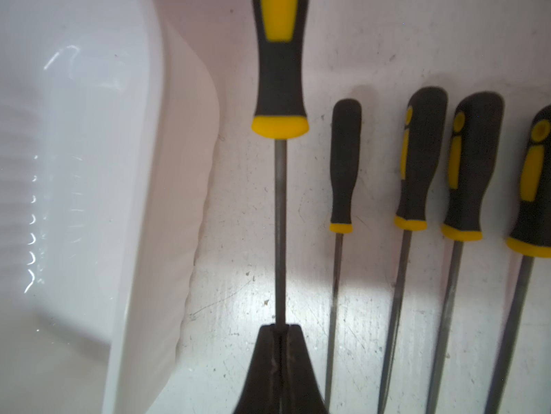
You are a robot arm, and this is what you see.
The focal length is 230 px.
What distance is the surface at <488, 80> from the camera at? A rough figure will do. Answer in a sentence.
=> The surface at <488, 80> sits 11 cm from the camera.
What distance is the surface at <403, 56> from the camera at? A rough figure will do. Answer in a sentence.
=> The surface at <403, 56> sits 12 cm from the camera.
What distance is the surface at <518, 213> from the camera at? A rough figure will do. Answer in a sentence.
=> The surface at <518, 213> sits 11 cm from the camera.
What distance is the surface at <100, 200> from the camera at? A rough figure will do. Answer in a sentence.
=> The surface at <100, 200> sits 17 cm from the camera.
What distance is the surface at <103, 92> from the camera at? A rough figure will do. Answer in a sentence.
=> The surface at <103, 92> sits 16 cm from the camera.
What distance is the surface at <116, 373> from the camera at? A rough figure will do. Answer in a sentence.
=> The surface at <116, 373> sits 10 cm from the camera.
